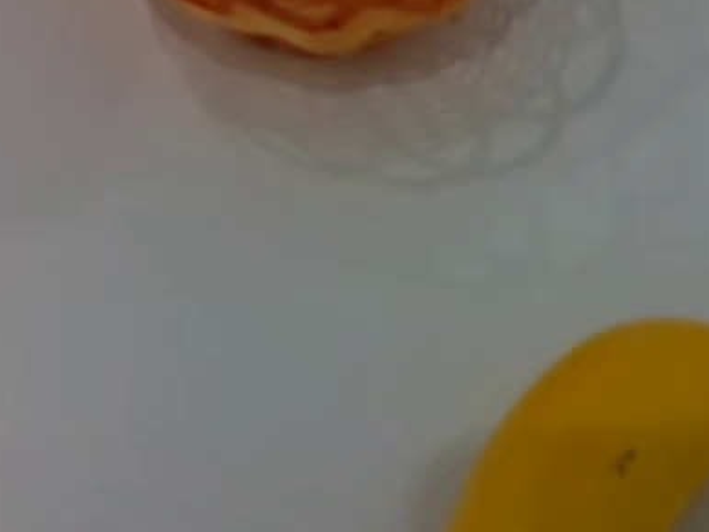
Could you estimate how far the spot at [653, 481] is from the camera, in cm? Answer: 19.6
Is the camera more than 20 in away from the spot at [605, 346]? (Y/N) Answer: N
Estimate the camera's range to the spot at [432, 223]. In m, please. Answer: 0.251
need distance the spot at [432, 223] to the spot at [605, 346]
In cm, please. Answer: 5.6
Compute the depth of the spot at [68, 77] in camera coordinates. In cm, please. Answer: 26.7
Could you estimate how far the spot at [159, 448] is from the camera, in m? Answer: 0.222
